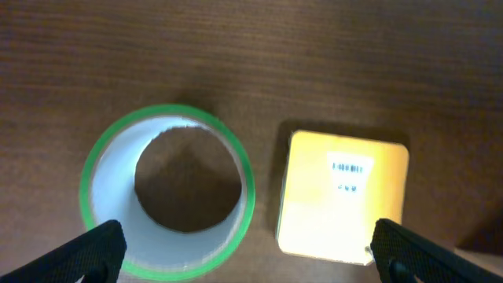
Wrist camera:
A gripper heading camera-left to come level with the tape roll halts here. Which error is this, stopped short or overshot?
Stopped short
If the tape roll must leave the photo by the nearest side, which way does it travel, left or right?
Left
